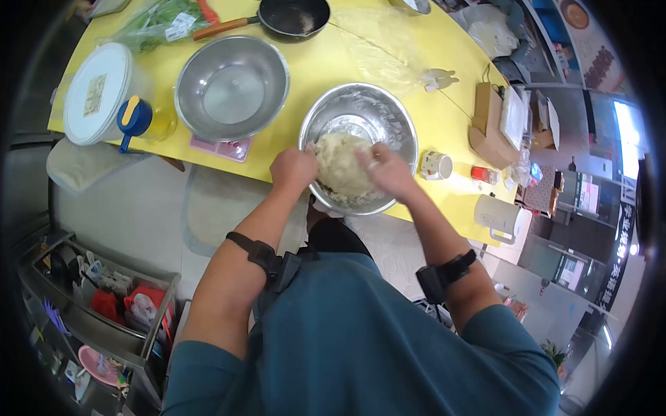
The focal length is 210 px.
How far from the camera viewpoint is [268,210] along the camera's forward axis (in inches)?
13.32

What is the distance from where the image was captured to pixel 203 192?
53.8 cm

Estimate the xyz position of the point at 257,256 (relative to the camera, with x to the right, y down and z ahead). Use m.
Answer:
(-0.108, 0.070, 0.286)

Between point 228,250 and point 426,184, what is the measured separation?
718 mm

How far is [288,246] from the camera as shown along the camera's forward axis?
20.98 inches

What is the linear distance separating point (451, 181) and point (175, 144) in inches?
37.34

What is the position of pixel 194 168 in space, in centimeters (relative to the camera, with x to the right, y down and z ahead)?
(-45.2, -13.0, 58.5)

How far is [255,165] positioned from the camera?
484 millimetres

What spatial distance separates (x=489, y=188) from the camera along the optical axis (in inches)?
35.06

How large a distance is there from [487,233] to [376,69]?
1.023 m

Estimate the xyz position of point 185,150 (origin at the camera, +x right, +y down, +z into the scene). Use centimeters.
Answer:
(-35.4, -13.9, 41.2)

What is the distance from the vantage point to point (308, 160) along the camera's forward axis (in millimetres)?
403

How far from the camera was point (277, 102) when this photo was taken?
1.251ft

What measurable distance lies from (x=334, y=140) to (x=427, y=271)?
349mm

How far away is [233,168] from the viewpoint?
467 millimetres

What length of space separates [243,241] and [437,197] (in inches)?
28.93

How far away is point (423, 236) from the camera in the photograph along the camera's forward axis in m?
0.358
